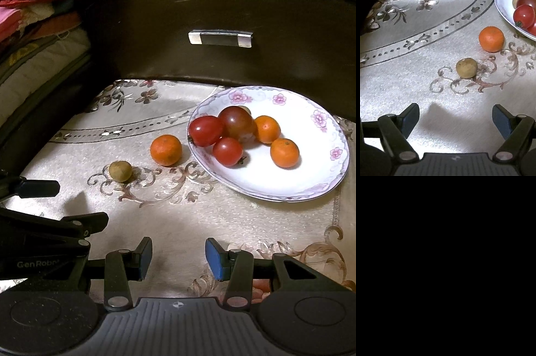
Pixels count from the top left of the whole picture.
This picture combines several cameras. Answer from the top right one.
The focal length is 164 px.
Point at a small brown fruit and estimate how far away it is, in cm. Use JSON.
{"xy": [467, 68], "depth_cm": 18.6}
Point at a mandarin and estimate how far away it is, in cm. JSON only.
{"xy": [491, 39], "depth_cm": 20.3}
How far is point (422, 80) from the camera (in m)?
0.206
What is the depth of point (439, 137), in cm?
16.5
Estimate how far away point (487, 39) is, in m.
0.204
